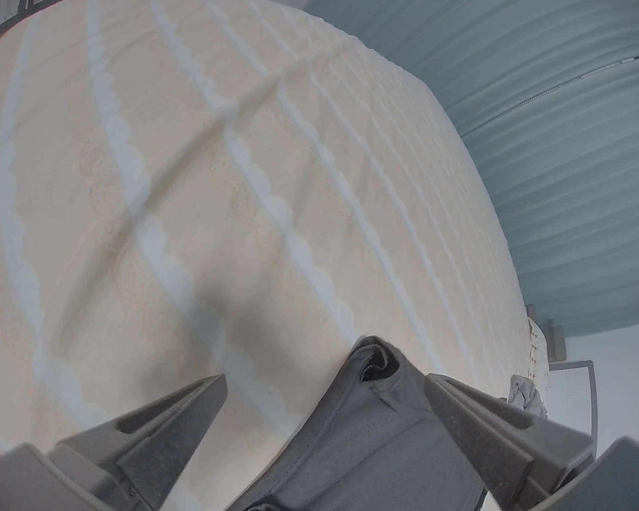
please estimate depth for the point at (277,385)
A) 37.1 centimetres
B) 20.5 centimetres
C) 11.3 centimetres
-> C
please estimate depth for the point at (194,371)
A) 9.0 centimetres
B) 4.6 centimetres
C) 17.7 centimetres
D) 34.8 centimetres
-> A
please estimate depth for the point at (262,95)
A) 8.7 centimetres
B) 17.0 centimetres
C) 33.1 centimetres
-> B
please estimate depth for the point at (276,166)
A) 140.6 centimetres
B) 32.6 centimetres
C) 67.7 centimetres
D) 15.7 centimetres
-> D
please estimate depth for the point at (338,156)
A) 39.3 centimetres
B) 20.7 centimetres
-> B
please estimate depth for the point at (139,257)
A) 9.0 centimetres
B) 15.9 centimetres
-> A
